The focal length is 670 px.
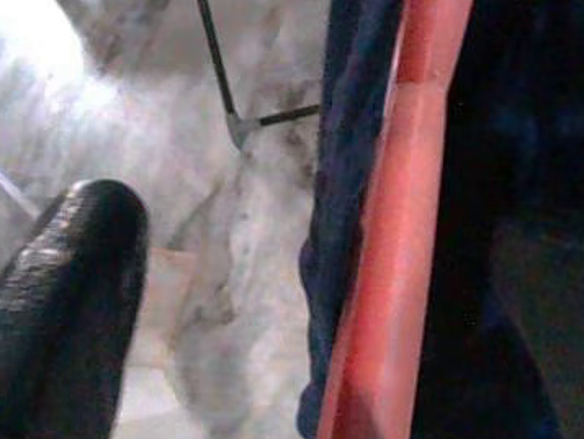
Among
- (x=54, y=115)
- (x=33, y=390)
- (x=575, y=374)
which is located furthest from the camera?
(x=54, y=115)

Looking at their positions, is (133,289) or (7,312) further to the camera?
(133,289)

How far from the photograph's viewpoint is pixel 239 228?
1.056 m

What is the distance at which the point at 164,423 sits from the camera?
871 mm

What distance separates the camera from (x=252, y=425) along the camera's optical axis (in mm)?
857

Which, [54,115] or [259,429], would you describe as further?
[54,115]

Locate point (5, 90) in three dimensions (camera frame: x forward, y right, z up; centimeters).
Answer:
(138.4, -60.7, 27.3)

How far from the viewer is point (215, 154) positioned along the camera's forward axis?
1173mm

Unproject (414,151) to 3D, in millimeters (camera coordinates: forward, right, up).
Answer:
(96, 18, 10)

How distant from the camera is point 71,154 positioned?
122.9 cm

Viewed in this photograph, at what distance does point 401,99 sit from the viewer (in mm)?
100

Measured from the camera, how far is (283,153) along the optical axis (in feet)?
3.779

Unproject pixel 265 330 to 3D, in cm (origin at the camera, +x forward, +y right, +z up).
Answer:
(93.8, -3.7, -15.4)

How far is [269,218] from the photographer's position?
1.063 m

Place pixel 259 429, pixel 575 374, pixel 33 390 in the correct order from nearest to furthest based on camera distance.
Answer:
pixel 33 390
pixel 575 374
pixel 259 429

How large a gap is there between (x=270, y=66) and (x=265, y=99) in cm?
9.9

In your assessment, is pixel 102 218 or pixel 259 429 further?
pixel 259 429

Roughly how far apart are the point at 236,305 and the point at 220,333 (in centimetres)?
4.9

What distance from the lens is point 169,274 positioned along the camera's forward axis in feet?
3.334

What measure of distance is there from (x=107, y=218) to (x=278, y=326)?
2.826 feet

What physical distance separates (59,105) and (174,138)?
0.291 meters

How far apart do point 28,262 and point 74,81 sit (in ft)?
4.605

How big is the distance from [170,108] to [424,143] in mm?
1222
